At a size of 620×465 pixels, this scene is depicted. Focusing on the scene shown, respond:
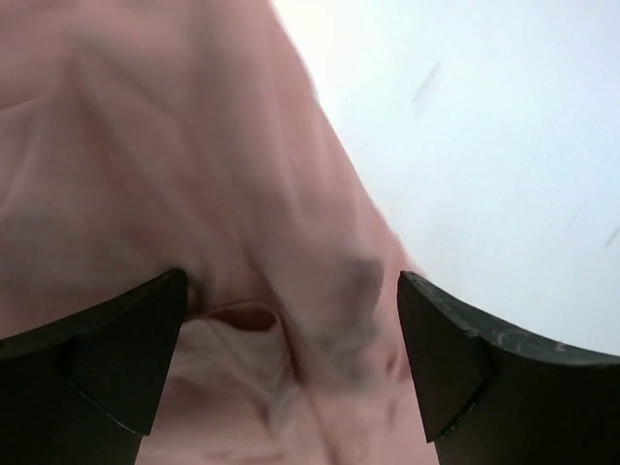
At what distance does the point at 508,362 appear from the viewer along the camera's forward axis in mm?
67

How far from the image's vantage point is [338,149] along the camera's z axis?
0.506 feet

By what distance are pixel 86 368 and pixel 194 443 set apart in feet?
0.362

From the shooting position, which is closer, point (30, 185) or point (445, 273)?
point (30, 185)

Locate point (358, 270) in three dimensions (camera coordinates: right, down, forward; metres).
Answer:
(0.024, 0.015, 0.163)

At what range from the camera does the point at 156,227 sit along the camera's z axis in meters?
0.135

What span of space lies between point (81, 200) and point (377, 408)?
0.169 metres

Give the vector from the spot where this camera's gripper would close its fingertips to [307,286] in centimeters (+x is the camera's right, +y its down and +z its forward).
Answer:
(0.7, 0.4, 0.5)

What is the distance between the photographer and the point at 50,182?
0.394 feet

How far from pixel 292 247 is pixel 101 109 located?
0.079 metres

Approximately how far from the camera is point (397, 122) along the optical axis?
0.164 meters

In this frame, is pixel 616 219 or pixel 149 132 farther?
pixel 616 219

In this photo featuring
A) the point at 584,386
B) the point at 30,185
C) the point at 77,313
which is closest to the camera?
the point at 584,386

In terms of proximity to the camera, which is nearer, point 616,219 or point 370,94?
point 370,94

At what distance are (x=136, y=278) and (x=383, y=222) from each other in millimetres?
108

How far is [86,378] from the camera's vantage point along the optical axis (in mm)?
84

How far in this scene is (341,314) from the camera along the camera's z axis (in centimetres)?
16.4

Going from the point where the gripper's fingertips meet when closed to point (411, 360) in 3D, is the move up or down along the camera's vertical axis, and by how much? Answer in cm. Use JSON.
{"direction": "down", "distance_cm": 2.6}

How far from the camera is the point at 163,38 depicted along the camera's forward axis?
11.6 cm

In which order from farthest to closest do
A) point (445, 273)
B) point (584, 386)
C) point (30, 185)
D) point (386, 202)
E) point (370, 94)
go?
point (445, 273) → point (386, 202) → point (370, 94) → point (30, 185) → point (584, 386)

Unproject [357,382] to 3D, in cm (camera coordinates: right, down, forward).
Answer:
(2.7, 7.1, 18.4)

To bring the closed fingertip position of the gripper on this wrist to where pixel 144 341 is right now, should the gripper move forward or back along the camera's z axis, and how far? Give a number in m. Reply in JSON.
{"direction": "back", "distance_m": 0.036}

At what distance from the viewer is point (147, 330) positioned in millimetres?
116

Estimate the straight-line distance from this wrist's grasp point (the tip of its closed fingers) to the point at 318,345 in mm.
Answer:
37

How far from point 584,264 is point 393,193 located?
179 millimetres

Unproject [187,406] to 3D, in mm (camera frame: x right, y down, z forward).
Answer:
(-51, 75, 166)

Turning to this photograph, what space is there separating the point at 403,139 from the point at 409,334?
0.280 feet
